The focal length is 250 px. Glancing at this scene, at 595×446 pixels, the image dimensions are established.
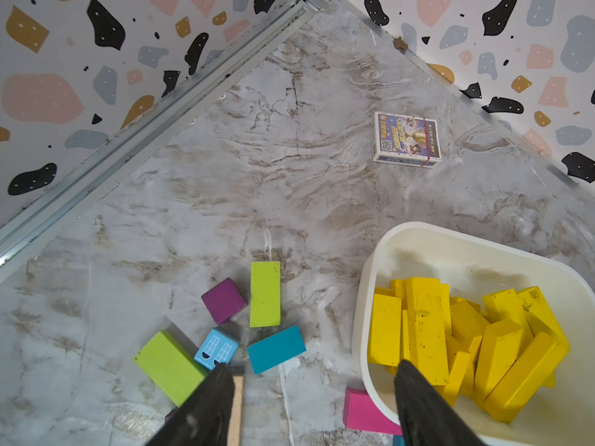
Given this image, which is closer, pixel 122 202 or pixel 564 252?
pixel 122 202

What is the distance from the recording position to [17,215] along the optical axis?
0.298 metres

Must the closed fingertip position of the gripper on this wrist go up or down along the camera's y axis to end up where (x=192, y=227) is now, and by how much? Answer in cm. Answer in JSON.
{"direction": "up", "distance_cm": 4.9}

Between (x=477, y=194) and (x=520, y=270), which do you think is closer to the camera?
(x=520, y=270)

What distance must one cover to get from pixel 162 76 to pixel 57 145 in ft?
0.457

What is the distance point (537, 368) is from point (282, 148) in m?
0.337

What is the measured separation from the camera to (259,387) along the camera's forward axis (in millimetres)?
237

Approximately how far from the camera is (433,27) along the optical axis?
36.0 cm

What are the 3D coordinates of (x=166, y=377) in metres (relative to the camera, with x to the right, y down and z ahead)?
(-0.112, 0.124, 0.219)

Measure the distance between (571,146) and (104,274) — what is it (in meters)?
0.613

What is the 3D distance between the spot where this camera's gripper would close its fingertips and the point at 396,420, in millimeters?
140

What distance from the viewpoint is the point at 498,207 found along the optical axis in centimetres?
31.9

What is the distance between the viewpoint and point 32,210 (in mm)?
299

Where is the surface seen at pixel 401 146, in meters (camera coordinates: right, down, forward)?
(0.131, -0.088, 0.306)

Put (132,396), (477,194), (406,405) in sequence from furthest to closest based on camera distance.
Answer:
(477,194)
(132,396)
(406,405)

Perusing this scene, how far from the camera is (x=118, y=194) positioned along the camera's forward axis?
27.6 centimetres

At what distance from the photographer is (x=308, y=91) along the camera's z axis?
0.337 metres

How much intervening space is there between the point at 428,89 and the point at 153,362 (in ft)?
1.501

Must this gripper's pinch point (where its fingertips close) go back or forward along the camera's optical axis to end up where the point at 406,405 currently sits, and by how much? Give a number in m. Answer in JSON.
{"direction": "back", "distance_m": 0.018}

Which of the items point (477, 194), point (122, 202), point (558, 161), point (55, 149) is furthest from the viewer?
point (558, 161)

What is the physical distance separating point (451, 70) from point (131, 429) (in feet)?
1.866

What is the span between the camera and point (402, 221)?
0.299 metres

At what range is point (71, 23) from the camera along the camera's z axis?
0.811 feet

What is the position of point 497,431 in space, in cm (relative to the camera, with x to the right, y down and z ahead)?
(17.9, 17.4, 20.4)

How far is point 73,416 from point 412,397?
0.287 m

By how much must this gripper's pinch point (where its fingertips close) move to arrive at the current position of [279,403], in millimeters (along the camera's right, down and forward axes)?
(-24, 107, 141)

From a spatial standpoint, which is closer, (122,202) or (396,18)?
(122,202)
